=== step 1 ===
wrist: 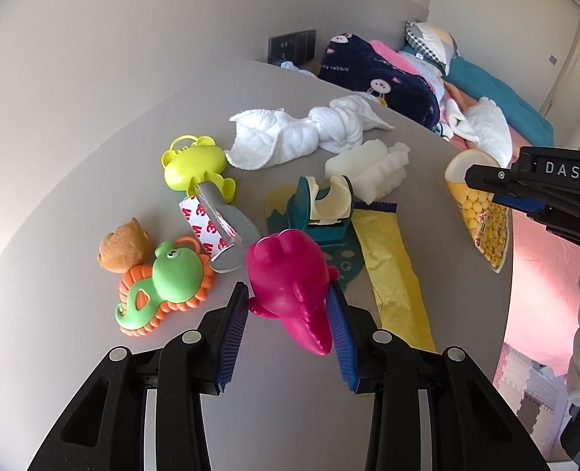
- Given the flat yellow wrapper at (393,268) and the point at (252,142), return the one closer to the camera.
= flat yellow wrapper at (393,268)
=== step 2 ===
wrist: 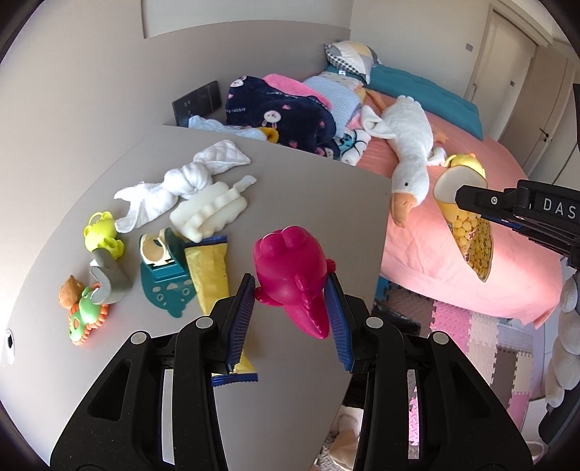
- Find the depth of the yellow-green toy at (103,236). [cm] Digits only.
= 20.4
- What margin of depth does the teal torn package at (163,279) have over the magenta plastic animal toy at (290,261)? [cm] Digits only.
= 10.7
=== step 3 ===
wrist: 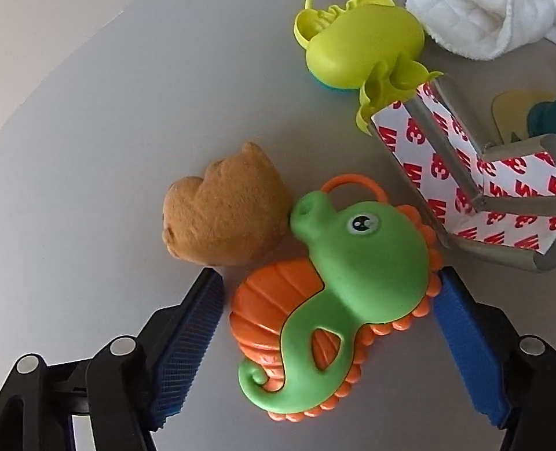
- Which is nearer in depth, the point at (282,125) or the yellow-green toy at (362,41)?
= yellow-green toy at (362,41)
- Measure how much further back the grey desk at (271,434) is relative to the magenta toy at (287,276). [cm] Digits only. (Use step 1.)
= 2.0
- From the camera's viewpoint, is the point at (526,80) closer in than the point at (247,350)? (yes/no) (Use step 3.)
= No.
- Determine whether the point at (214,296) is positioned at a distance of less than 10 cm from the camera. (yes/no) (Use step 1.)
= No.
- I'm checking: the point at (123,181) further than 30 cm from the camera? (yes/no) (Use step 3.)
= No.
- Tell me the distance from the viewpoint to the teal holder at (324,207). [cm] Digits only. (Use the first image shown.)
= 16.1
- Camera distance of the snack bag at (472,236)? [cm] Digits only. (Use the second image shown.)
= 13.6
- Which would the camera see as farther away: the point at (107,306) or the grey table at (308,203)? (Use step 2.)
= grey table at (308,203)
